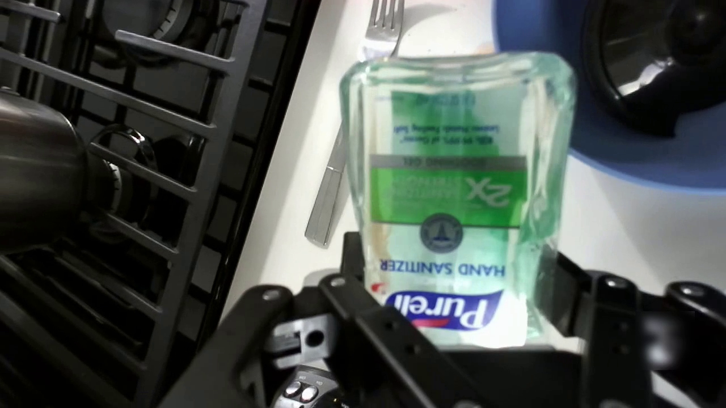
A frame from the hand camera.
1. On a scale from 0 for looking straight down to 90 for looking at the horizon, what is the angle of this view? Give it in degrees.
Approximately 25°.
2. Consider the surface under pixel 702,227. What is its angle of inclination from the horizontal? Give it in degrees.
Approximately 0°.
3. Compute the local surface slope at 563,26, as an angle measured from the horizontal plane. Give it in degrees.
Approximately 25°.
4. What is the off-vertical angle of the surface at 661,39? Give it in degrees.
Approximately 71°.
